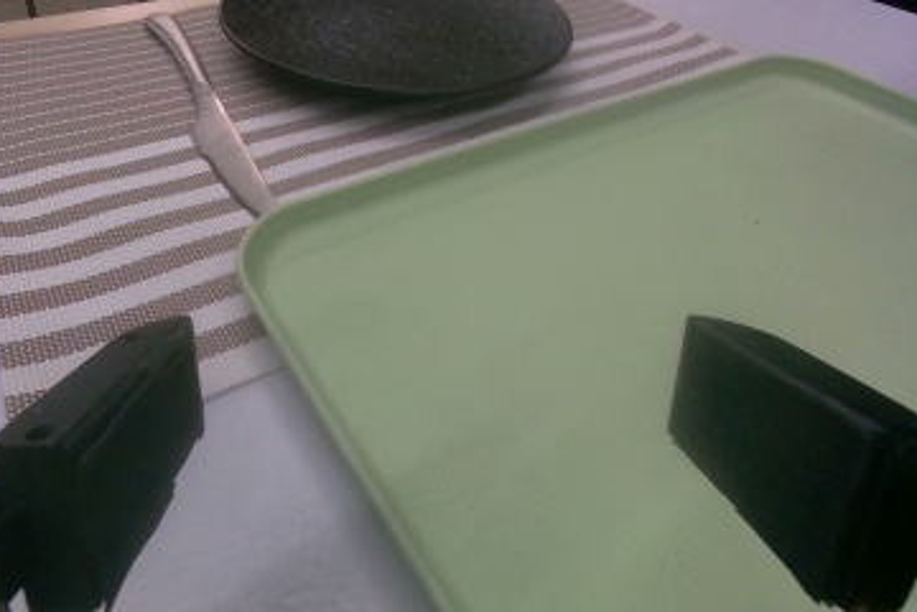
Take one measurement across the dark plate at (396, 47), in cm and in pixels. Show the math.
Real size: about 17.7 cm
Opposite edges: (240, 48), (569, 48)
Size in pixels = 569 - 240 = 329 px
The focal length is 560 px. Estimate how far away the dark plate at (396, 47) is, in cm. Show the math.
Depth = focal length * real size / size in pixels = 560 * 17.7 / 329 = 30.1 cm
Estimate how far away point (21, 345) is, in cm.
17.8
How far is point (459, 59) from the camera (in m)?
0.32
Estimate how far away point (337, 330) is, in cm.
18.7
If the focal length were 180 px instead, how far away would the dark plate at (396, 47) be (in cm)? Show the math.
Depth = focal length * real size / size in pixels = 180 * 17.7 / 329 = 9.7 cm
